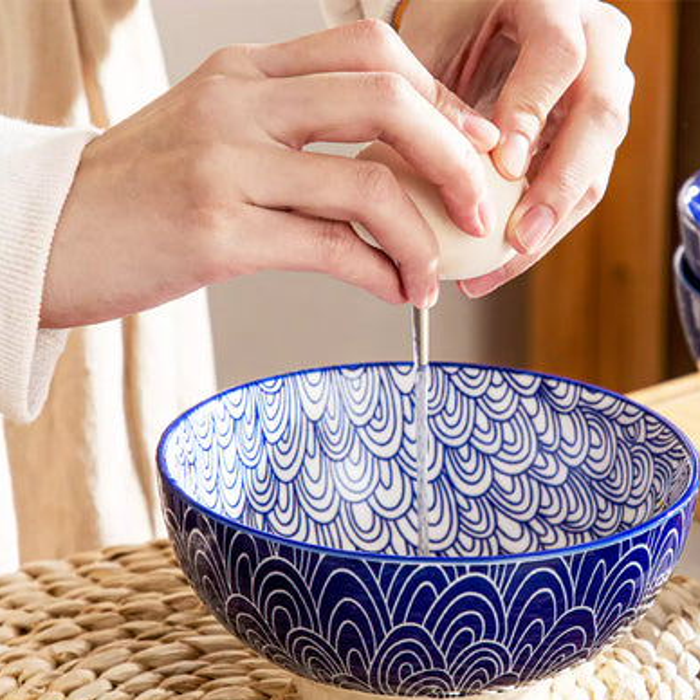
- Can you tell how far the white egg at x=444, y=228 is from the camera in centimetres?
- Around 59 cm.
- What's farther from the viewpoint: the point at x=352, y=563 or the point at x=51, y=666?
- The point at x=51, y=666 sits farther back.
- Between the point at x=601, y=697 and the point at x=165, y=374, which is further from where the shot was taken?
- The point at x=165, y=374 is farther.
